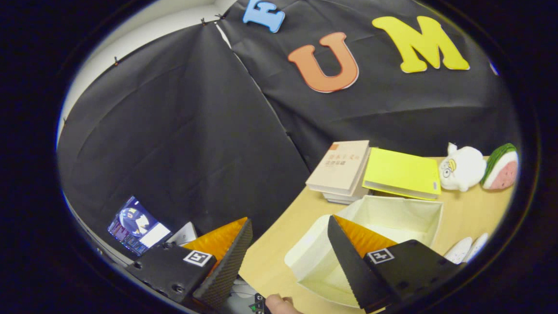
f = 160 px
What's the straight distance from pixel column 258, row 72 over to pixel column 299, row 164?
Options: 74.3 cm | 42.1 cm
-> 74.3 cm
Is pixel column 380, row 123 more than 30 cm from where the picture was taken?
Options: Yes | No
-> Yes
camera to pixel column 382, row 168 distance pls
Options: 9.0 cm | 14.9 cm | 40.8 cm | 24.7 cm
-> 40.8 cm
Range to pixel column 317, row 138?
Options: 87.1 cm | 138.5 cm | 220.1 cm
-> 87.1 cm
As seen in the photo, which lies farther from the camera: pixel column 258, row 72 or pixel column 299, row 211?
Options: pixel column 258, row 72 | pixel column 299, row 211
-> pixel column 258, row 72
Is pixel column 299, row 164 farther from the camera than pixel column 372, row 101?
Options: Yes | No
-> Yes
